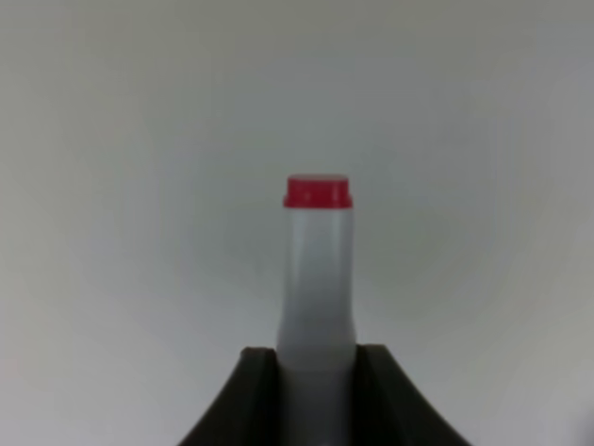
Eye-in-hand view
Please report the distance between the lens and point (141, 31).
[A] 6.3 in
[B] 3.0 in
A
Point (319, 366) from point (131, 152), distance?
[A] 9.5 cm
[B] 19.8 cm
A
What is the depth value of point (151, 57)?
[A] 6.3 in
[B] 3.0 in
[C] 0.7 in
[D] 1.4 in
A
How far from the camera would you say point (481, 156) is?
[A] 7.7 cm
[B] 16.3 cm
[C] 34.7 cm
B
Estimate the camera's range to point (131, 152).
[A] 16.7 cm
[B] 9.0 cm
A
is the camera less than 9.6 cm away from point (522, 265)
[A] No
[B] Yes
A
